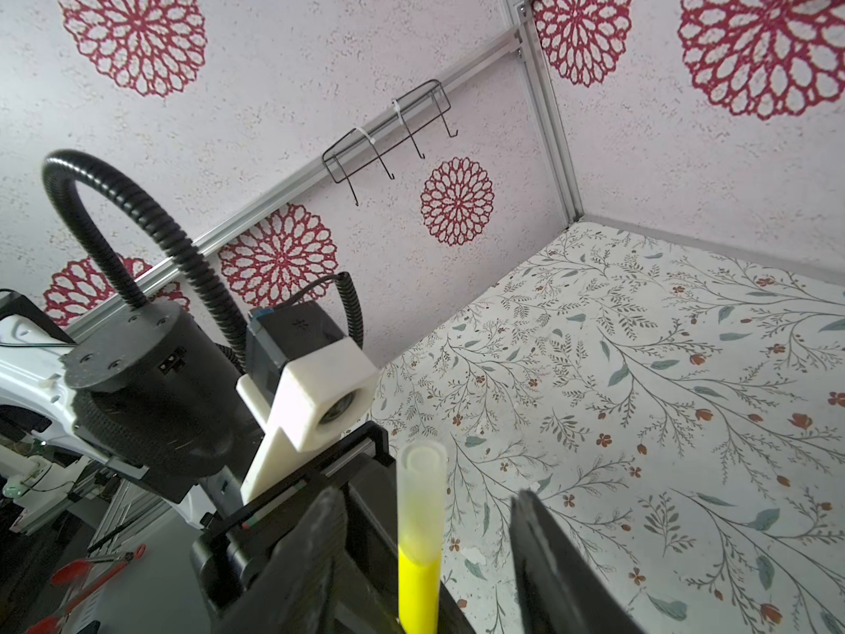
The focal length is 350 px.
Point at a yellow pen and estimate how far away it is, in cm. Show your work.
Position in the image: (422, 456)
Endpoints: (397, 537), (442, 537)
Size in pixels = 442 - 397 = 45 px
Physical size: about 1.5 cm
Depth = focal length * physical size / size in pixels = 350 * 1.5 / 45 = 11.7 cm
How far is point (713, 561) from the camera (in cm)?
30.4
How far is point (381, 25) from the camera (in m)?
0.600
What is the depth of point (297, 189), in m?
0.620
